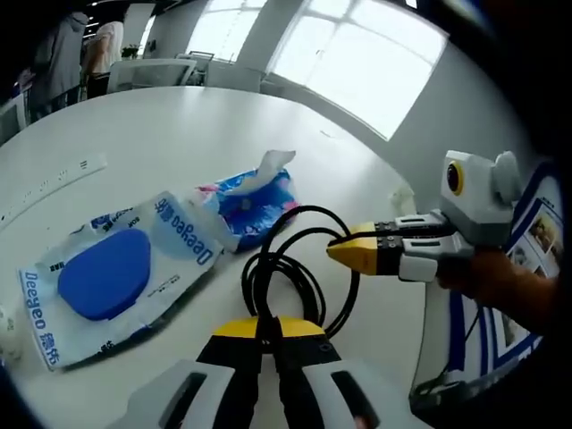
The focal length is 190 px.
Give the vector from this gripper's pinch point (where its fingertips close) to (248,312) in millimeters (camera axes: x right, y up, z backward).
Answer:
(-25, -29, -40)

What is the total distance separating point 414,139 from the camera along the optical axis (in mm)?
1364

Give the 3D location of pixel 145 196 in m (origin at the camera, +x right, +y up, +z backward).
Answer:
(-0.168, 0.040, -0.198)

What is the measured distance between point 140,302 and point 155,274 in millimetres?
30

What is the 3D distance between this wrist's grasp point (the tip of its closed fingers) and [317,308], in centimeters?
8.4

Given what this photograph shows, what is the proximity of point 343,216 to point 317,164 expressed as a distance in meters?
0.165

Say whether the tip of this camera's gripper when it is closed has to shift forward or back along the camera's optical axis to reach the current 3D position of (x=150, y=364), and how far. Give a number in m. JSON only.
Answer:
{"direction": "back", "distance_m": 0.026}

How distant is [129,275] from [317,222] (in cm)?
25.5

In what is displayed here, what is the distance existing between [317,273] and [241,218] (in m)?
0.112

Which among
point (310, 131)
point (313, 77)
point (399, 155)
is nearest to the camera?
point (310, 131)

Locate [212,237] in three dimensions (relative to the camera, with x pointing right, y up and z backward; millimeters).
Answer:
(-60, -9, -170)

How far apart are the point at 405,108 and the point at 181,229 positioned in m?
2.117

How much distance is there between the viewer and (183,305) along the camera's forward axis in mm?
145

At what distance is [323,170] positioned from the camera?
0.419 metres

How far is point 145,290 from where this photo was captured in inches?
5.01

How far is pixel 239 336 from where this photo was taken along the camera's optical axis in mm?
78

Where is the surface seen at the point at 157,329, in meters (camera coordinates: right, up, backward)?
(-0.102, -0.087, -0.121)

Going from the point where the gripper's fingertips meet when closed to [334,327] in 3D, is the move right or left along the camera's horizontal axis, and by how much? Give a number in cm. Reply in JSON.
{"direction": "right", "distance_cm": 6.4}

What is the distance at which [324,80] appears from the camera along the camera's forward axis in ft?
5.504

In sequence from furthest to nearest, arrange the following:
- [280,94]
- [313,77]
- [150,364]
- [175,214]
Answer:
[280,94] → [313,77] → [175,214] → [150,364]

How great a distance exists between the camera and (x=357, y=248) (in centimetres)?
14.0

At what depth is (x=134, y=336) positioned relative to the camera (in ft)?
0.349

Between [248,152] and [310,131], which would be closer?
[248,152]

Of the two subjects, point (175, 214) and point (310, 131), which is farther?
point (310, 131)

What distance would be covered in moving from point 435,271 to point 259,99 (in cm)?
86.6

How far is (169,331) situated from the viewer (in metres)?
0.125

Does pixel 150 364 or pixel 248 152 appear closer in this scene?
pixel 150 364
